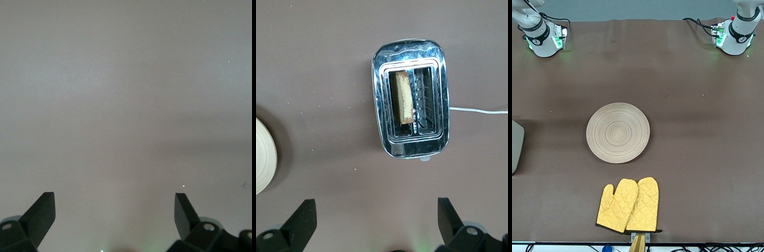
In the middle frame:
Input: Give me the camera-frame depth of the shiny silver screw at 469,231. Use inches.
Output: 4.0 inches
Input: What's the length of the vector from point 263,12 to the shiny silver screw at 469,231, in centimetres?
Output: 68.5 centimetres
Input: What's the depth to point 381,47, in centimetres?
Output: 40.5 centimetres
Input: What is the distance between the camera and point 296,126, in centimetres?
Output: 62.6 centimetres
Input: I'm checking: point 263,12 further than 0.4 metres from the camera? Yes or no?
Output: Yes
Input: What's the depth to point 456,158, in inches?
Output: 25.2 inches
